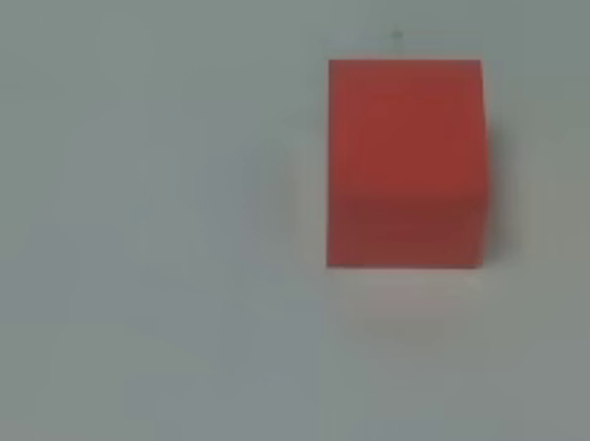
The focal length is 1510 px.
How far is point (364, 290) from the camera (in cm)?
39.6
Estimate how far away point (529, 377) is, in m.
0.38
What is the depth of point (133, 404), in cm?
37.5
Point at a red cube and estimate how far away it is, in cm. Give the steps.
Pixel: (409, 120)
Endpoints: (409, 61), (409, 267)
Size in pixels = 267 - 61 = 206 px
True size ≈ 5.4 cm
Depth = focal length · true size / size in pixels = 1510 · 5.4 / 206 = 39.6 cm
